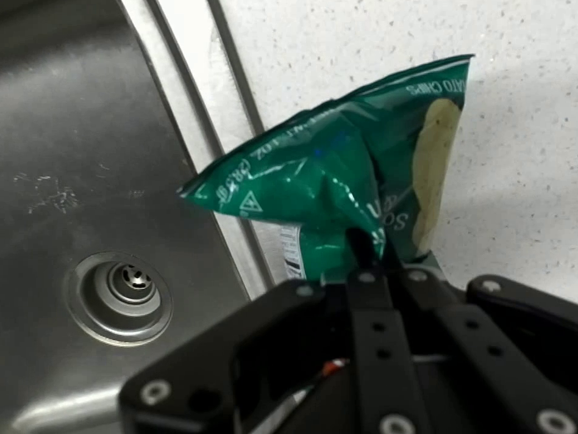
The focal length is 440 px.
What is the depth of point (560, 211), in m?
0.284
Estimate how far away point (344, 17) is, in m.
0.247
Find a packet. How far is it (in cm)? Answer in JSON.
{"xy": [342, 170], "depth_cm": 13.4}
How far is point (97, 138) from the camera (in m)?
0.409
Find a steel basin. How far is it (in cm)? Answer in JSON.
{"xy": [41, 167], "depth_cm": 42.3}
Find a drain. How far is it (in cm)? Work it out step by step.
Position in the image: (117, 295)
Edge pixels: (66, 298), (170, 298)
Apparent size = 170 - 66 = 104 px
True size ≈ 11.4 cm
Distance = focal length × true size / apparent size = 440 × 11.4 / 104 = 48.2 cm
